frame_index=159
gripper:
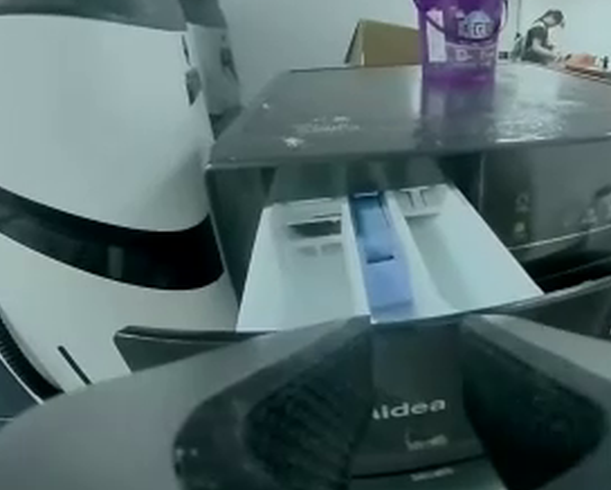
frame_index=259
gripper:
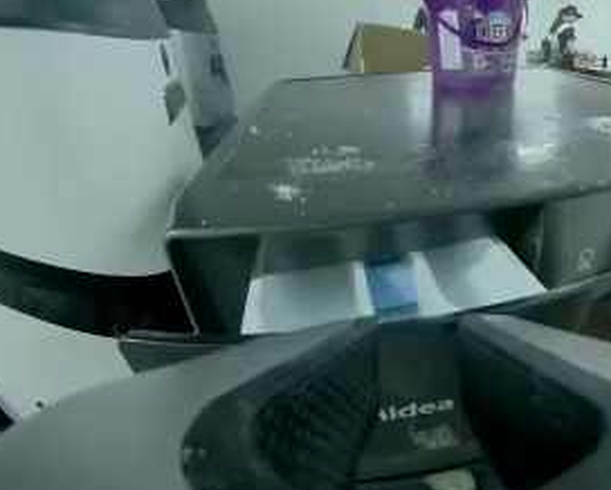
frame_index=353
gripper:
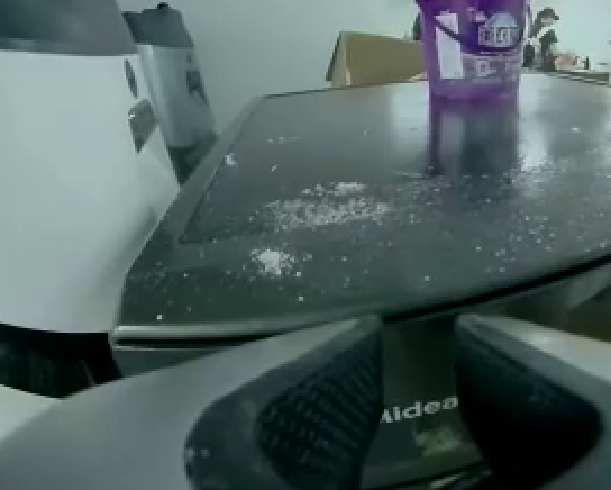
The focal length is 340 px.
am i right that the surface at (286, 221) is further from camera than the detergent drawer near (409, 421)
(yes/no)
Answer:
yes
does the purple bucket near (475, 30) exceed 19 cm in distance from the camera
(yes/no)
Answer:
yes
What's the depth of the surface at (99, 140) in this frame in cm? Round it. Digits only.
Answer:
37
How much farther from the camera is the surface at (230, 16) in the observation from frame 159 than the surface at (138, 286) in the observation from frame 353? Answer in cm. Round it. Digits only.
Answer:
117
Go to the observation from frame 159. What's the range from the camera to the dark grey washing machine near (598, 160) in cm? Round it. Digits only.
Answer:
22
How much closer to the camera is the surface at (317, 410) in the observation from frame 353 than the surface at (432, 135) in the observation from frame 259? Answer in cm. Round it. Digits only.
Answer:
17
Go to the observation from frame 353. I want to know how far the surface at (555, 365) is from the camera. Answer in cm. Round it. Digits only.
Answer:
7
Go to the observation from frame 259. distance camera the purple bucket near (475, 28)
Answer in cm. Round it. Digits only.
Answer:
36
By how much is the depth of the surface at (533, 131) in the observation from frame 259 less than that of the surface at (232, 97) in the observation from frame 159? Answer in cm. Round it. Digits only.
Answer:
104
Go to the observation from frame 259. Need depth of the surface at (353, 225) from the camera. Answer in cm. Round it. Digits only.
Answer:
18
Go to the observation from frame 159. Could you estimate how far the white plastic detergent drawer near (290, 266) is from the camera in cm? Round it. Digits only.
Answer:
22
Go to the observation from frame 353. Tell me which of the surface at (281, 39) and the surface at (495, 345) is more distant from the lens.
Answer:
surface at (281, 39)
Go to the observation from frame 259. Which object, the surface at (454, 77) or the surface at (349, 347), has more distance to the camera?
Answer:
surface at (454, 77)
